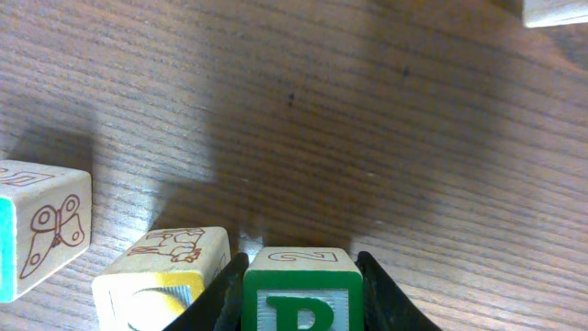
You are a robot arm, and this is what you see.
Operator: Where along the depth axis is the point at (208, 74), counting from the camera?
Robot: 97 millimeters
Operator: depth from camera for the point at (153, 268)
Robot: 79 millimeters
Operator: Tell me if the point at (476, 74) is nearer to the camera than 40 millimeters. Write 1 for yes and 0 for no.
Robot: 0
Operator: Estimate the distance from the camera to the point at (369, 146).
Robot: 102 millimeters
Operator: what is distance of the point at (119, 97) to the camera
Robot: 98 millimeters
